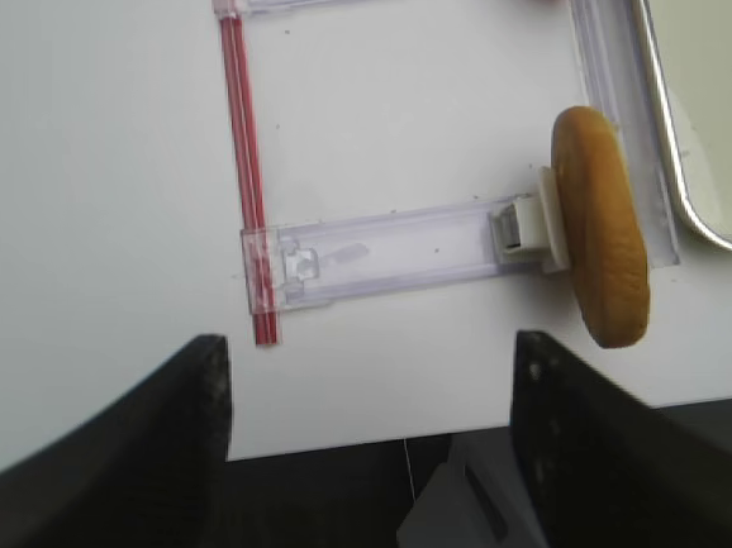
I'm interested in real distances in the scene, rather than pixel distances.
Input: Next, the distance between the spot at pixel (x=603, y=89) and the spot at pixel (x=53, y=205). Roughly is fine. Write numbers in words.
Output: two hundred sixty-one millimetres
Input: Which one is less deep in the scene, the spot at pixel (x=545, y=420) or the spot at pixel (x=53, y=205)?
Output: the spot at pixel (x=545, y=420)
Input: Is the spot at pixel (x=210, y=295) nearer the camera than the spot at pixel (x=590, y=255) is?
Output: no
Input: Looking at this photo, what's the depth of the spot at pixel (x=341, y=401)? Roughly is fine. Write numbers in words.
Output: two hundred eighty-one millimetres
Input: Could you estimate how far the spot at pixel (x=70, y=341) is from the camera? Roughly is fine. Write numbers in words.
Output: two hundred eighty-six millimetres
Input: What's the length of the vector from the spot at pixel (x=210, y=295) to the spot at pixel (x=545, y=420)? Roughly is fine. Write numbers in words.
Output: two hundred eight millimetres
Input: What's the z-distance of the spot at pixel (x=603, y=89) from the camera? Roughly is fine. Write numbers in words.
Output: two hundred eighty-five millimetres
